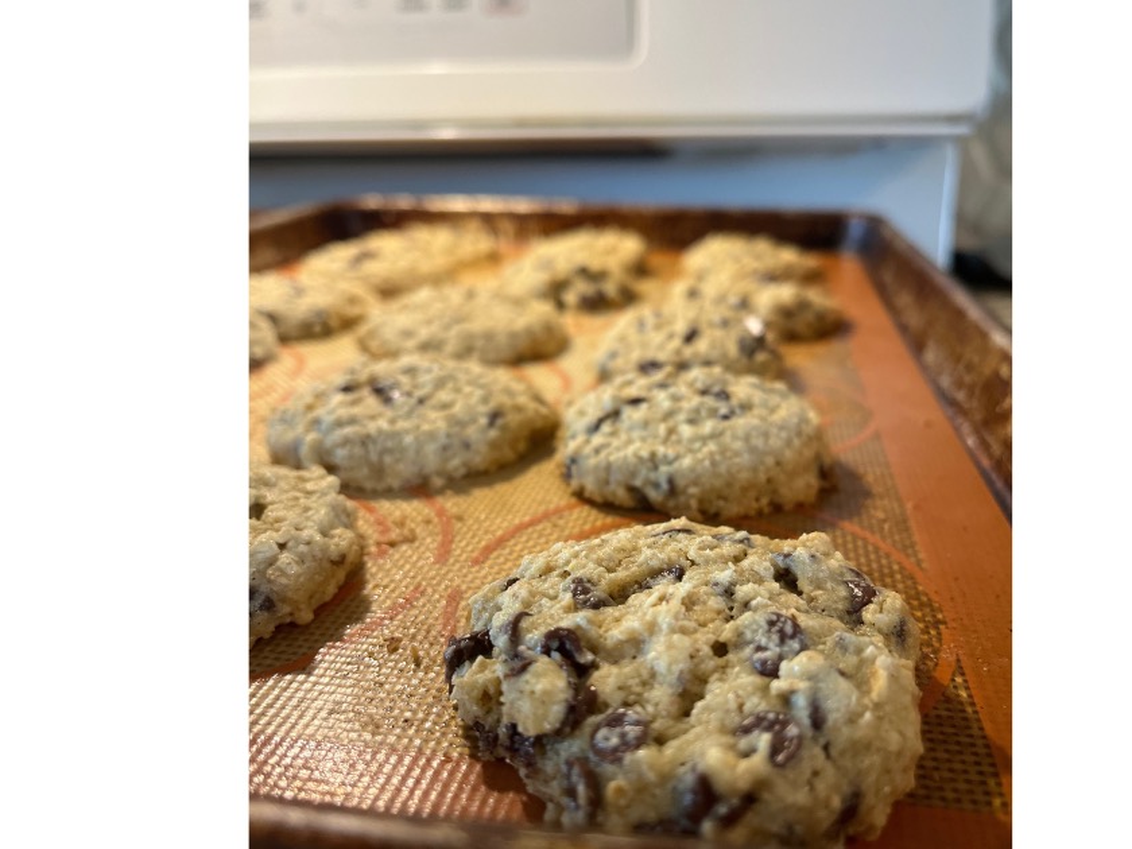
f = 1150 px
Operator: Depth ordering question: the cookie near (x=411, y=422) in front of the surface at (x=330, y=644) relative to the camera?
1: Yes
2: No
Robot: 2
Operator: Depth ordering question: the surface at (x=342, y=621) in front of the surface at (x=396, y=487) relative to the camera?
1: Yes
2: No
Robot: 1
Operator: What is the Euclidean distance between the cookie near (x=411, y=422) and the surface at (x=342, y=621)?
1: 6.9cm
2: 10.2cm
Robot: 1
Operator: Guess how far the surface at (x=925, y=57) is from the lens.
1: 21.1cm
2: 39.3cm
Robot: 2
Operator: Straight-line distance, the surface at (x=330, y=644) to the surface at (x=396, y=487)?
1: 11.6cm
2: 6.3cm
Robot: 2
